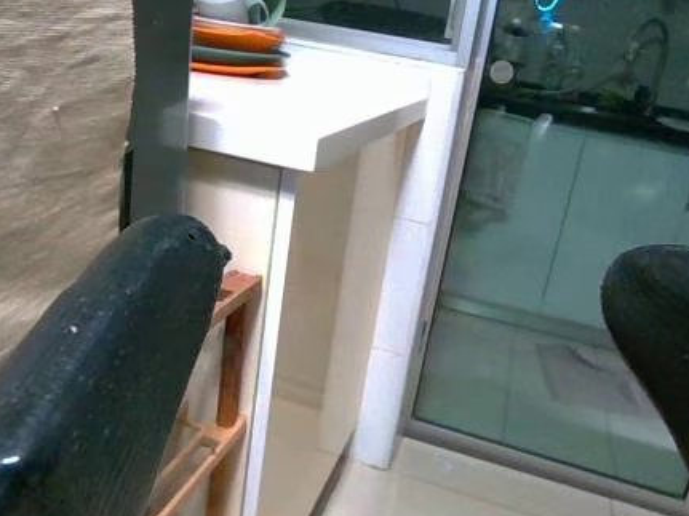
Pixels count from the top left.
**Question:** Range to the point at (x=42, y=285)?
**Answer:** Roughly 14.8 in from the viewpoint.

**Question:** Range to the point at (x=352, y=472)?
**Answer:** Roughly 50.0 in from the viewpoint.

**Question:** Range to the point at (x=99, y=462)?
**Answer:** Roughly 2.6 in from the viewpoint.

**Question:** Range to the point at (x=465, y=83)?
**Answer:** Roughly 40.3 in from the viewpoint.

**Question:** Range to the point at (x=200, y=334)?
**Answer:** Roughly 3.9 in from the viewpoint.

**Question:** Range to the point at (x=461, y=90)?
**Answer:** Roughly 40.1 in from the viewpoint.

